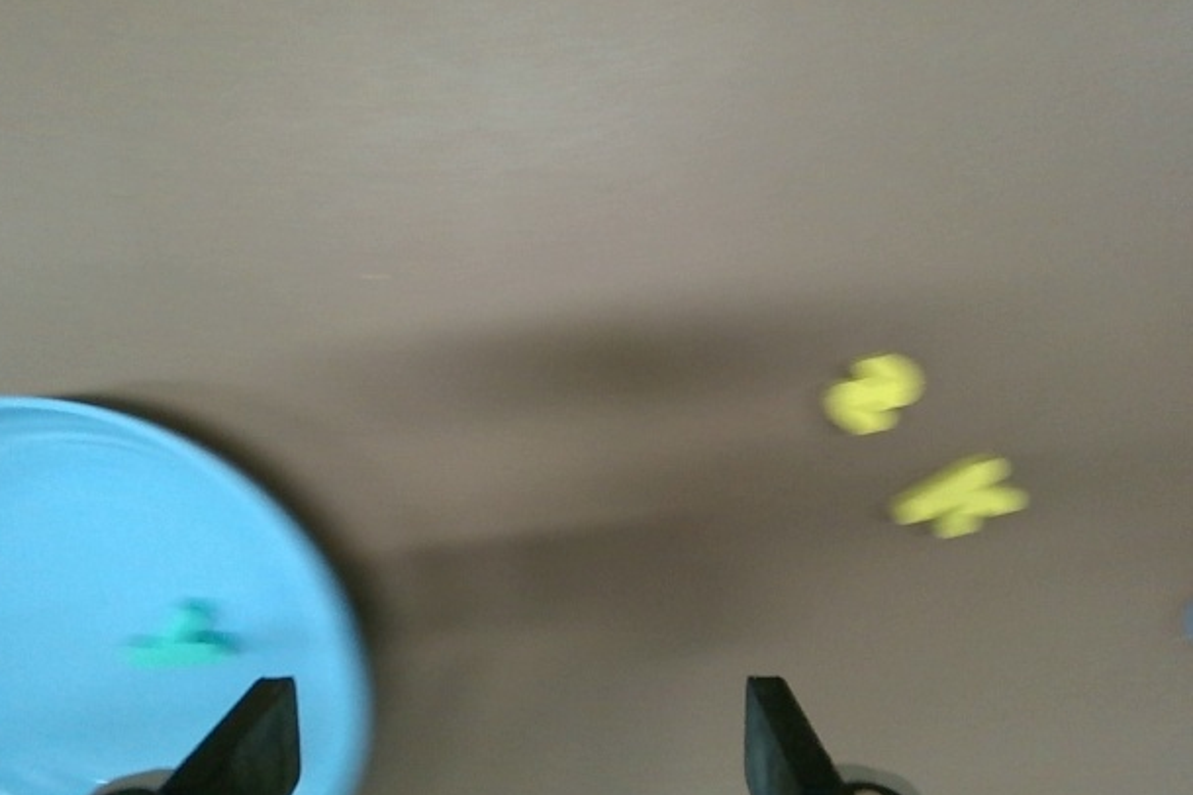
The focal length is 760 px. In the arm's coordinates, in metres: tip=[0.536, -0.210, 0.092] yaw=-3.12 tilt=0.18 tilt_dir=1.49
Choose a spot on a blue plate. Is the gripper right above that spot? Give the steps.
Blue plate: at (124, 582)
Where the gripper would land: (546, 511)
Gap right in the image ≈ -0.146 m
Gap up in the image ≈ -0.021 m
Image right, in the arm's axes = (cos(yaw), sin(yaw)) = (cos(-3.12), sin(-3.12)) = (-1.000, -0.022)
Image up, in the arm's axes = (-sin(yaw), cos(yaw)) = (0.022, -1.000)
Move = gap right × image right + gap up × image up = -0.146 × (-1.000, -0.022) + (-0.021) × (0.022, -1.000) = (0.146, 0.024) m
New position = tip + move = (0.536, -0.210) + (0.146, 0.024) = (0.682, -0.186) m
Length of the move = √(0.146² + 0.024²) = 0.148 m
Lined up (within 0.02 m)? 0.148 ≥ 0.02, so no
